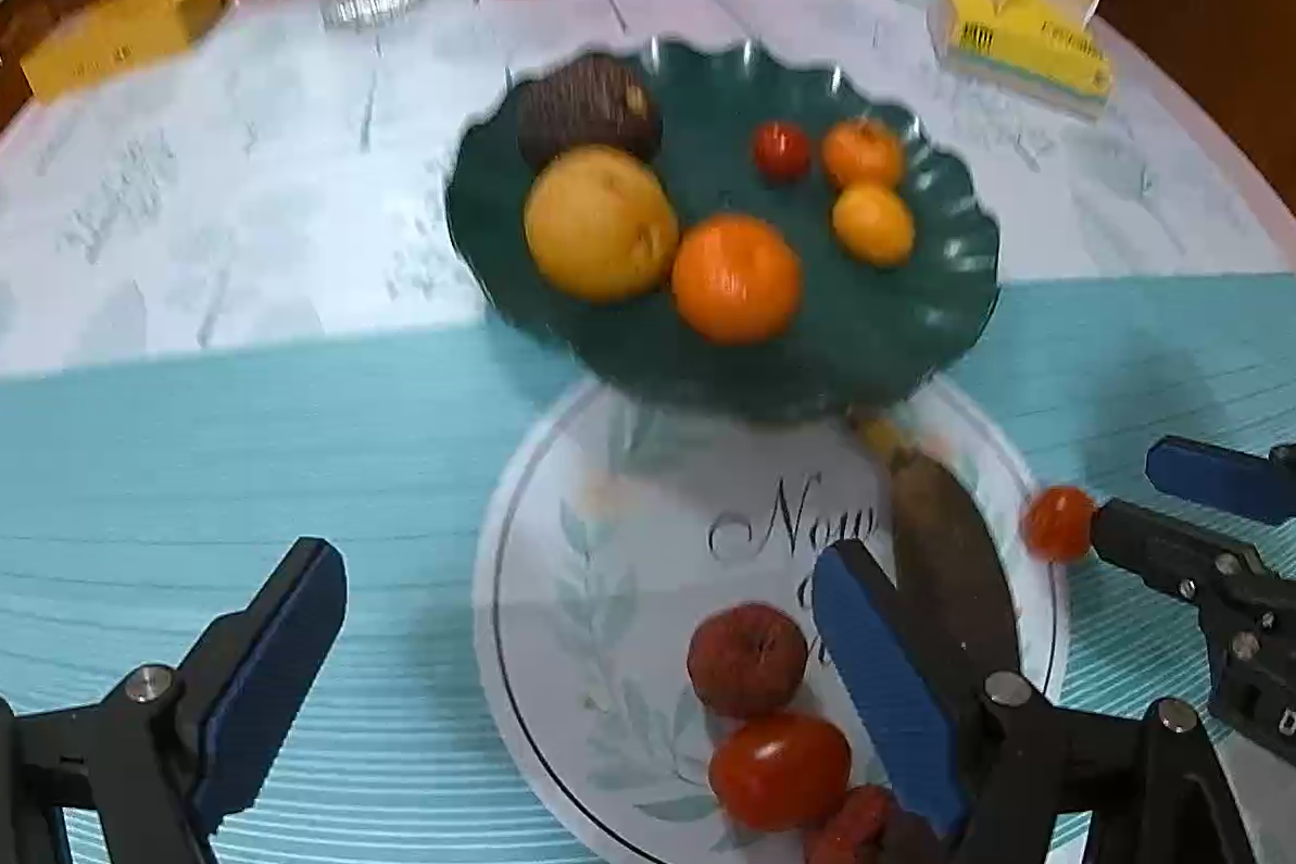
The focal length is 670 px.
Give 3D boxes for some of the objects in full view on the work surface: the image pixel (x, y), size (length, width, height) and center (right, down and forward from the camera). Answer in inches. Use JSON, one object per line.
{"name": "red tomato", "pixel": [780, 771], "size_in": [1.4, 1.2, 1.0], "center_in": [1.4, 3.6, 6.3]}

